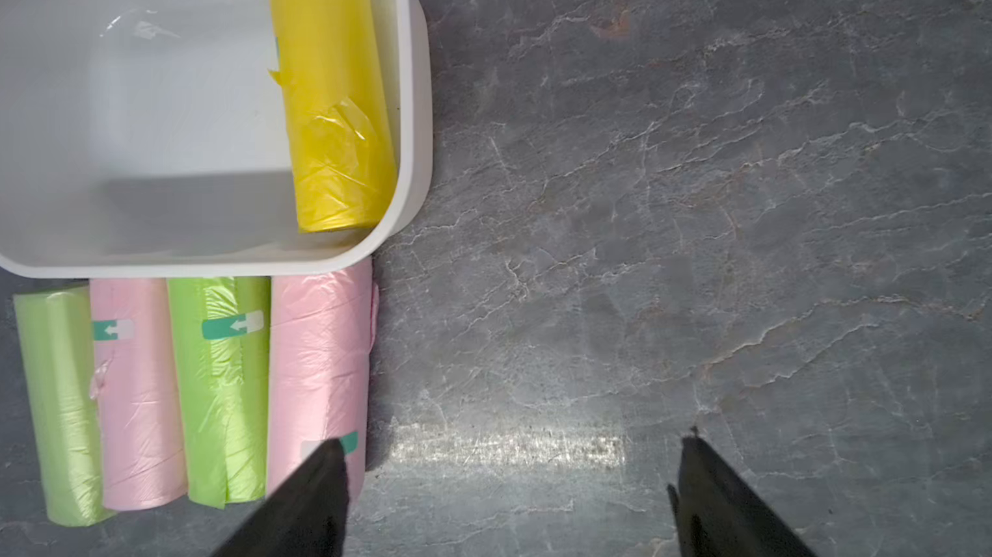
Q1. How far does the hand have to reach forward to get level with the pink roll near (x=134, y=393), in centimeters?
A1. The pink roll near (x=134, y=393) is 10.9cm ahead.

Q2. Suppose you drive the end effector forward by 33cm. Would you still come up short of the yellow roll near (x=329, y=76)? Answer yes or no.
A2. No

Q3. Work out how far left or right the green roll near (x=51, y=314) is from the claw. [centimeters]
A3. Looks like 25.1cm left.

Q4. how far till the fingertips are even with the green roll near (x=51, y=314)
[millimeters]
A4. About 129mm along the axis.

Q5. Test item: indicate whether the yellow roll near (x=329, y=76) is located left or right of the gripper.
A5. The answer is left.

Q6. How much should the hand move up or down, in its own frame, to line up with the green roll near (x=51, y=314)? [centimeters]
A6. It's 6.2cm down.

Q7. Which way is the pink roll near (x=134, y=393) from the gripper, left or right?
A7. I'd say left.

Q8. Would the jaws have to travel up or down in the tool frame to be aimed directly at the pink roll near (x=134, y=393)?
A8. It's down.

